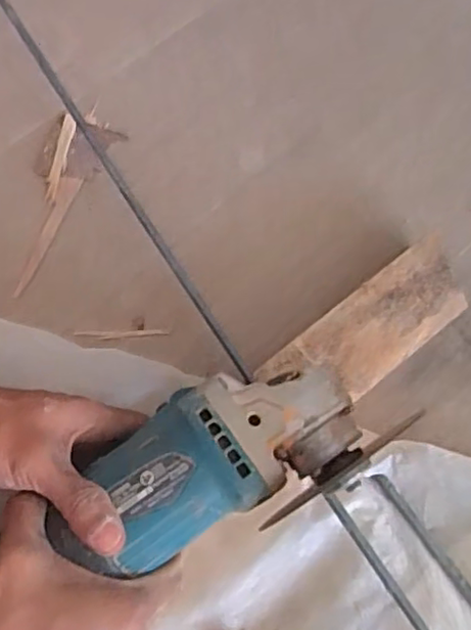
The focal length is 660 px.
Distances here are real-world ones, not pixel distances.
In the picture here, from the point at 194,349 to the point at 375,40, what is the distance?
31.4 centimetres

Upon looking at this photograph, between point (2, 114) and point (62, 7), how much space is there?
4.58 inches

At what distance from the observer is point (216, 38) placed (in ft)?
1.827

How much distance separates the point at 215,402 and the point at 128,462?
5.4 cm

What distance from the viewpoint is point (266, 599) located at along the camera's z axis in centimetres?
41.7

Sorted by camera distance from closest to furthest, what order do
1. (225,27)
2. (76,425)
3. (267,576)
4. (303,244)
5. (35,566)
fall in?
1. (35,566)
2. (76,425)
3. (267,576)
4. (303,244)
5. (225,27)

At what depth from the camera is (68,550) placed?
1.021 ft

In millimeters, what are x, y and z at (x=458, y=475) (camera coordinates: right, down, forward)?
(138, 99, 436)

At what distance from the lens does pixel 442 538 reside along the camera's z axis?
0.441 metres

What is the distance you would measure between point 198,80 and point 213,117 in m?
0.039

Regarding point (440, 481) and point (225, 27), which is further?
point (225, 27)

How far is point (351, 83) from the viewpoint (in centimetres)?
54.8

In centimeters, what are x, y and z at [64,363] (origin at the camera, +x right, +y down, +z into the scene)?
(-11.6, 3.3, 43.6)

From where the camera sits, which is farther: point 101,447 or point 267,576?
point 267,576

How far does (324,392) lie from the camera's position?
341mm

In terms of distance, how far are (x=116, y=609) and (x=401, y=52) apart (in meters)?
0.482

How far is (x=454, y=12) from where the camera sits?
0.584 metres

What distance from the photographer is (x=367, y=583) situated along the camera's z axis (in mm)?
421

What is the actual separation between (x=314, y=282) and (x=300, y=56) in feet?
0.659

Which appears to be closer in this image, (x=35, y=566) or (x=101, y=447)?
(x=35, y=566)

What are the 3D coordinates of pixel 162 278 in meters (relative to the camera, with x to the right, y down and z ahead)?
(-0.053, -0.027, 0.474)

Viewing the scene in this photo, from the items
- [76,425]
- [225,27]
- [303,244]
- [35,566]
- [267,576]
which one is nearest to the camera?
[35,566]

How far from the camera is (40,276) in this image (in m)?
0.467
